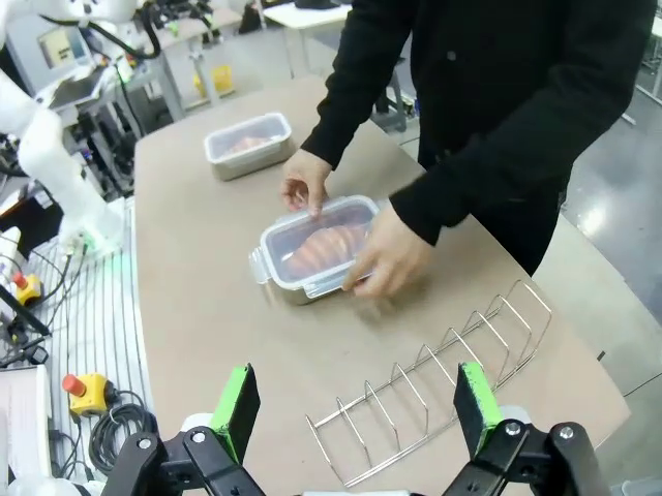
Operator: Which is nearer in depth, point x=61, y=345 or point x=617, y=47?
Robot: In this photo, of point x=61, y=345 and point x=617, y=47, the one closer to the camera is point x=617, y=47.
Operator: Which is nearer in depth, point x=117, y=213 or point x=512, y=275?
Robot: In this photo, of point x=117, y=213 and point x=512, y=275, the one closer to the camera is point x=512, y=275.
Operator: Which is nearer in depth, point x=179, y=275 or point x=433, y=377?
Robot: In this photo, of point x=179, y=275 and point x=433, y=377, the one closer to the camera is point x=433, y=377.
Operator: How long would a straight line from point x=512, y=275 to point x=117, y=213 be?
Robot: distance from point x=512, y=275 to point x=117, y=213 is roughly 105.7 centimetres
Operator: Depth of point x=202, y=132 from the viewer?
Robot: The range from the camera to point x=202, y=132 is 95.6 centimetres.
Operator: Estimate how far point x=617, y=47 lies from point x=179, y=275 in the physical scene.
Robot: Taking depth into account, point x=179, y=275 and point x=617, y=47 are 75.4 centimetres apart.
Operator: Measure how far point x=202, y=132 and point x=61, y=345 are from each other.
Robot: The distance separating point x=202, y=132 and point x=61, y=345 is roughly 67.9 centimetres.
